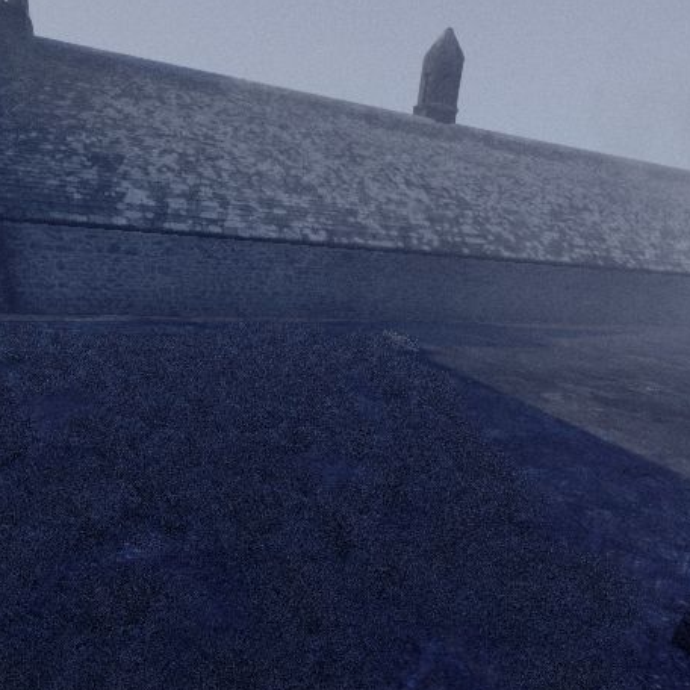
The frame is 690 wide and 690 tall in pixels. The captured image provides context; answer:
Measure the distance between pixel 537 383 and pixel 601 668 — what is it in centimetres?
1001

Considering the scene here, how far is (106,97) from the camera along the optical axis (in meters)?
18.3

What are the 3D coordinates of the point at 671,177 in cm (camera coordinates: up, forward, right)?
(1034, 3358, 2048)

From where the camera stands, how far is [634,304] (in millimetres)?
26673

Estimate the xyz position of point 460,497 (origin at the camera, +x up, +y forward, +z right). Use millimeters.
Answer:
(-1952, 6109, 1458)

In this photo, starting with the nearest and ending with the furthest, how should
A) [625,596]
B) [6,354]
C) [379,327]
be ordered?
1. [625,596]
2. [6,354]
3. [379,327]

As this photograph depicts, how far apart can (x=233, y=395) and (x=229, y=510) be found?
12.8 feet

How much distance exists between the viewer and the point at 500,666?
3.90 meters

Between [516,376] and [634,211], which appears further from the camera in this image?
[634,211]

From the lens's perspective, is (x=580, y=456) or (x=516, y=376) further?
(x=516, y=376)

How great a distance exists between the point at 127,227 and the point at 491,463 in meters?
13.6

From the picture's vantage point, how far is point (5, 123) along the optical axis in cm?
1584

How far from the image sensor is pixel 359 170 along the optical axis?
21.7 m

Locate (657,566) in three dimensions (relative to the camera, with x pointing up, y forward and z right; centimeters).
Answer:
(-258, 563, 359)

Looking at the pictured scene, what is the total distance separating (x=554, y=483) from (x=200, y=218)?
45.7 ft

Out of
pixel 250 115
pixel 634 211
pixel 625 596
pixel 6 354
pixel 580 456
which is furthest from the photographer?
pixel 634 211

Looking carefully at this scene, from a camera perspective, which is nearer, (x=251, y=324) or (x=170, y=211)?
(x=251, y=324)

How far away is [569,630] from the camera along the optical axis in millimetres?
4011

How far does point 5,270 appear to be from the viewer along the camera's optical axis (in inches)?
560

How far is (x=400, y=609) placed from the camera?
4.20 m

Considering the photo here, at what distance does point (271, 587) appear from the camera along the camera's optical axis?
4035 mm

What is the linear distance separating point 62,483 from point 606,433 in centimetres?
965

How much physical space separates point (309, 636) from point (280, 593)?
40 cm
